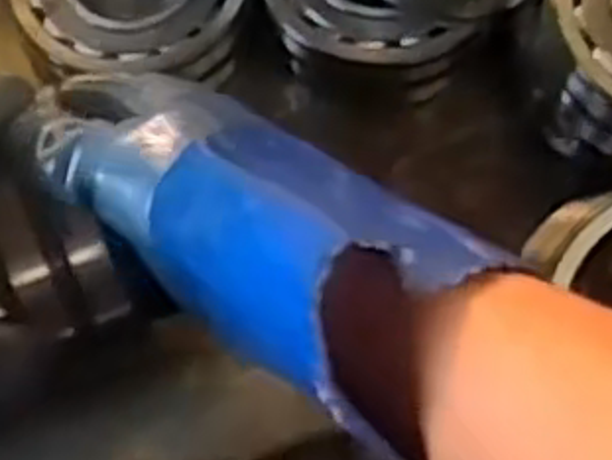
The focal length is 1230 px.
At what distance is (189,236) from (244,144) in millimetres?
37

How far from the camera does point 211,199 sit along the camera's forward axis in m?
0.37

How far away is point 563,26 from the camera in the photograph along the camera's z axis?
512 millimetres

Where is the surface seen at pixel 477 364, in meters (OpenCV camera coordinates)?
(0.045, 0.036, 0.333)

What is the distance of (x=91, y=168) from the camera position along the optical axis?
0.42m

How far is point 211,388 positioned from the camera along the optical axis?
541 millimetres

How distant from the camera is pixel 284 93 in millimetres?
620

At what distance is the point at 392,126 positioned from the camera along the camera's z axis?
61.5 centimetres

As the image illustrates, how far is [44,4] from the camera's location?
1.899ft

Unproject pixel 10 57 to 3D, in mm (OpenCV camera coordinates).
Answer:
(-148, -86, 609)

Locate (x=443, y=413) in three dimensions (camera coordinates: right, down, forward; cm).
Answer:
(3.7, 5.0, 34.2)

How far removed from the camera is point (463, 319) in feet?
1.12

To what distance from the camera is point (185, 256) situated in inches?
15.03
